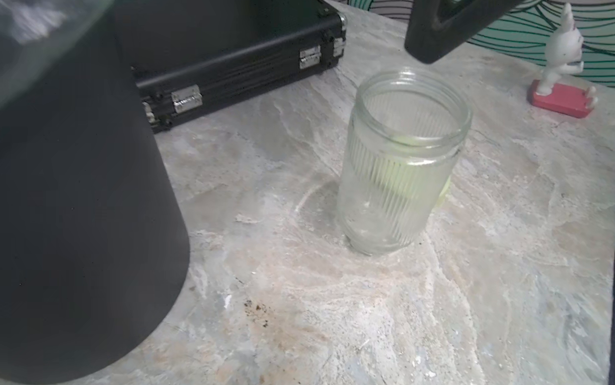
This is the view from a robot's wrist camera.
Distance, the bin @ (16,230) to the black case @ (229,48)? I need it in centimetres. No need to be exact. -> approx 32 centimetres
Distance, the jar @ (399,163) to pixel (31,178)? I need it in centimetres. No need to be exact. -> approx 20 centimetres
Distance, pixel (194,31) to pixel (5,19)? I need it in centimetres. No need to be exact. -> approx 38 centimetres
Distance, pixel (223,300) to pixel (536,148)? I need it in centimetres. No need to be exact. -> approx 39 centimetres
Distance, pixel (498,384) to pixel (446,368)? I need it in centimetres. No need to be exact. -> approx 4 centimetres
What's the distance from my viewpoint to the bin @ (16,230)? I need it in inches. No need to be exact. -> Approximately 5 inches.
